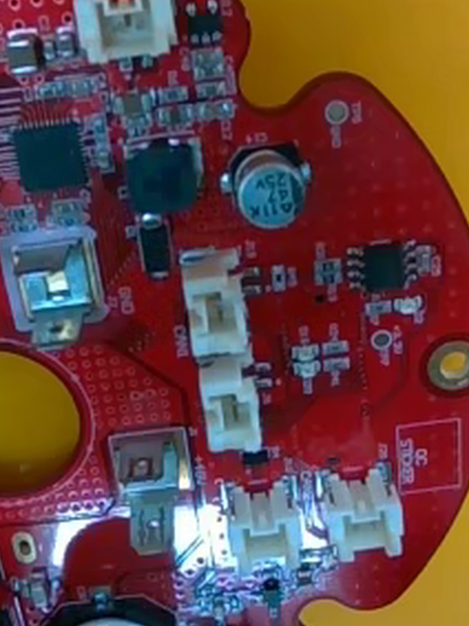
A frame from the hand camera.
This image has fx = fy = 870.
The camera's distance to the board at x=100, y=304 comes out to 9 cm.
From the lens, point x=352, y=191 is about 9 cm away.
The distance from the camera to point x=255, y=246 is 9 cm.
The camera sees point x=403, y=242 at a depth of 9 cm.
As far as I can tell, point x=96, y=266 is 9 cm from the camera.
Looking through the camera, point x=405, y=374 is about 10 cm away.
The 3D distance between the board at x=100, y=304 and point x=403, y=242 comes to 3 cm.
